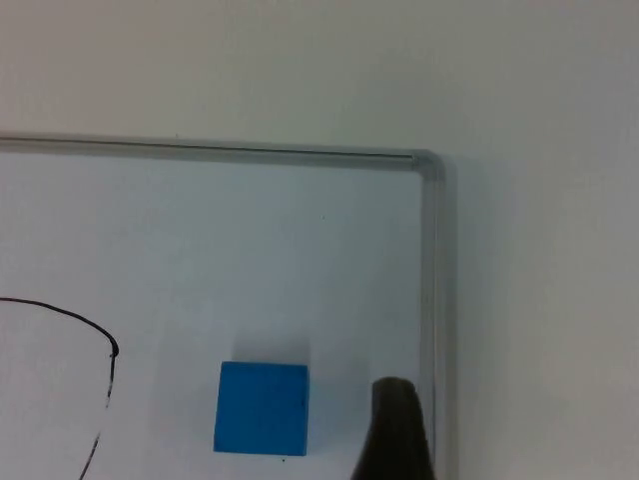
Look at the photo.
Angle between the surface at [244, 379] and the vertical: 87 degrees
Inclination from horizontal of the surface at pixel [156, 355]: 1 degree
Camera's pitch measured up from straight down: 21 degrees
